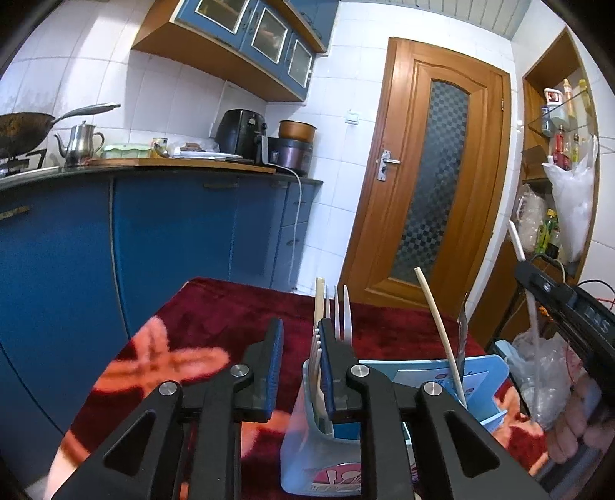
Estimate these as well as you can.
### For point (487,207) and point (498,299), whose distance to the camera is larger?
Point (487,207).

### If I'm looking through this camera, how far away is point (383,94)?
1091 mm.

### What's the depth to point (140,114)?
691 mm.

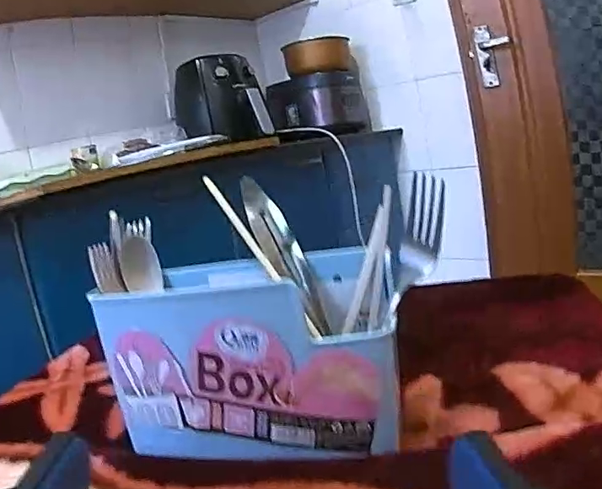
### For point (255,55) and point (37,102), whose distance to the camera is larger?
Point (255,55).

### If I'm looking through this camera, how far away is point (343,419)?
286 mm.

### What's the depth to point (515,231)?
1424 mm.

